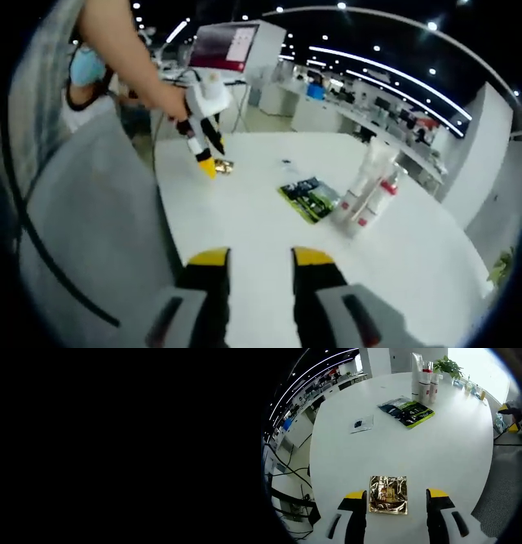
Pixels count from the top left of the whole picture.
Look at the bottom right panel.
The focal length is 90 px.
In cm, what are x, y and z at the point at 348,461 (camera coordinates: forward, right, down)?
(16.3, -9.8, 2.1)

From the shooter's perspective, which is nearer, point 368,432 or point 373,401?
point 368,432

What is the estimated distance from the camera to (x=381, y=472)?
147mm

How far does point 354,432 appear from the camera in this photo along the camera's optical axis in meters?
0.21

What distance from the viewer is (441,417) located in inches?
8.50

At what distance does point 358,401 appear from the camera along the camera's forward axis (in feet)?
1.01

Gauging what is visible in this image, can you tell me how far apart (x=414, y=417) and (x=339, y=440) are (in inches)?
8.28

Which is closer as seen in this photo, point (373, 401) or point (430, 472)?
point (430, 472)

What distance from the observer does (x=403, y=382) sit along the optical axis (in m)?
0.44

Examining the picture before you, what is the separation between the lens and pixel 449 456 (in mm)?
153

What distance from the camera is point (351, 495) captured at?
0.280ft

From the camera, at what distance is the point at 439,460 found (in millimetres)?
150

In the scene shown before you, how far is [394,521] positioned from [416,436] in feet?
0.56

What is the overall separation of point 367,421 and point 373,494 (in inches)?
7.43

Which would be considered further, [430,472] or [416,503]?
[430,472]

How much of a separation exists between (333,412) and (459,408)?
0.57 m

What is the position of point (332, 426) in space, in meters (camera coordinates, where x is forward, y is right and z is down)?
(0.238, -0.226, -0.087)
